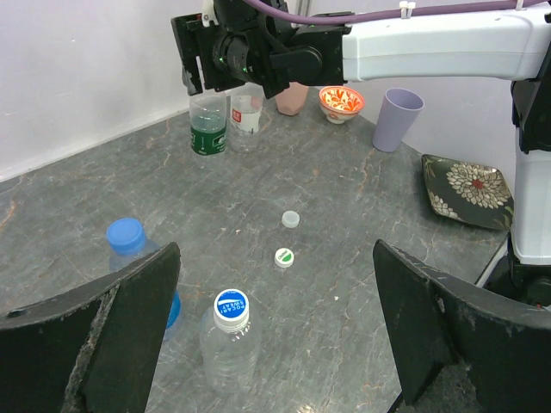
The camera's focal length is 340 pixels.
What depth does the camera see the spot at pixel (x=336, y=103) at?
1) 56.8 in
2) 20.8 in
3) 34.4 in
3) 34.4 in
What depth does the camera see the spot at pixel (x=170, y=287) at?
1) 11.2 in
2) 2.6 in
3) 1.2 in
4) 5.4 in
4) 5.4 in
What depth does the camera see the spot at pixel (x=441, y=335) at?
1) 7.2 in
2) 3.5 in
2) 3.5 in
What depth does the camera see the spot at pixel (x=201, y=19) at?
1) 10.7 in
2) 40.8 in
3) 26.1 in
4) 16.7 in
4) 16.7 in
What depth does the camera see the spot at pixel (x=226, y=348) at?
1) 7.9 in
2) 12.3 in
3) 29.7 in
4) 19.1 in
2) 12.3 in
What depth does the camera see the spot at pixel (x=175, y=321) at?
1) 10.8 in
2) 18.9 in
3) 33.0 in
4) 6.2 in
2) 18.9 in
